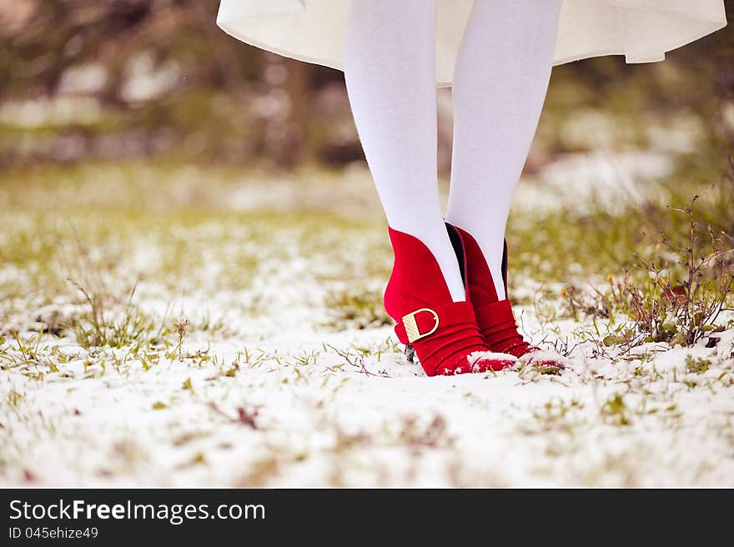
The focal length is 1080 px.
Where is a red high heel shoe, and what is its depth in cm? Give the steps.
Pixel: (434, 315)
Edges: (389, 228), (470, 372)
Span in the image = √((470 - 389)² + (372 - 228)²) = 165 px
Physical span ≈ 19.0 cm
Depth = focal length · physical span / span in the image = 1080 · 19.0 / 165 = 124.4 cm
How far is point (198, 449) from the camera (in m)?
1.024
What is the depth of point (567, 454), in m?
0.999
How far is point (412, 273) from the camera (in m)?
1.252
